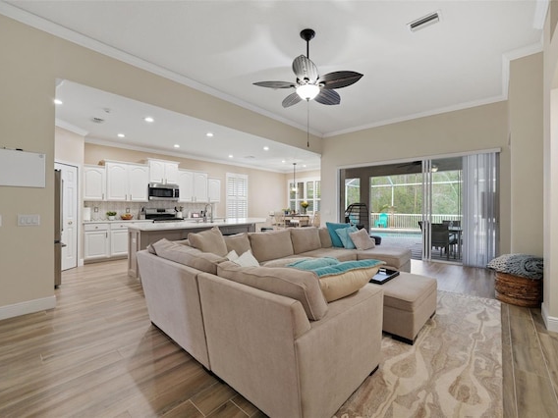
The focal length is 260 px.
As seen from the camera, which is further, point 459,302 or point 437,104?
point 437,104

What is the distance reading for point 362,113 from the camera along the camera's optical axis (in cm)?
537

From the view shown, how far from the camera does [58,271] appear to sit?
153 inches

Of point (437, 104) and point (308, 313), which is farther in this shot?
point (437, 104)

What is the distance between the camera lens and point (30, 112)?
9.61 feet

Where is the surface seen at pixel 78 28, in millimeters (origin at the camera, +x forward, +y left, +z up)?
(3008, 2257, 2036)

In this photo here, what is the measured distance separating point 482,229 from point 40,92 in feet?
22.7

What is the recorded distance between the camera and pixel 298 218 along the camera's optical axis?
322 inches

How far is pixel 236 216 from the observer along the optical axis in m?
9.30

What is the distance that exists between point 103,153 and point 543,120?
7970mm

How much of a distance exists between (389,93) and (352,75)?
212cm

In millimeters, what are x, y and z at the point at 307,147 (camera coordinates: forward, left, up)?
(6414, -743, 1539)

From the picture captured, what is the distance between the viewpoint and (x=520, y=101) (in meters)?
3.12

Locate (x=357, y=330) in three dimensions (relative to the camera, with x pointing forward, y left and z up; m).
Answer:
(1.52, -0.47, -0.73)

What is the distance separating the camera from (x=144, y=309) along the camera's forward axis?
3.07 m

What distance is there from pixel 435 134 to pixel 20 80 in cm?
643

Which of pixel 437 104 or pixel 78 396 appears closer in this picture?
pixel 78 396

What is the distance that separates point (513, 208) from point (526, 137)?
88 centimetres

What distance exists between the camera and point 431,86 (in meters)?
4.17

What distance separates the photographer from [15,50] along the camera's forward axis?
2.80 metres

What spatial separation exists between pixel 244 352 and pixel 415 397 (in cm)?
112

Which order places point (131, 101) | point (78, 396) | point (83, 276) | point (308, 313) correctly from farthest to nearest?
1. point (83, 276)
2. point (131, 101)
3. point (78, 396)
4. point (308, 313)

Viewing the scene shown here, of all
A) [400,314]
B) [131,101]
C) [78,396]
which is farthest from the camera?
[131,101]
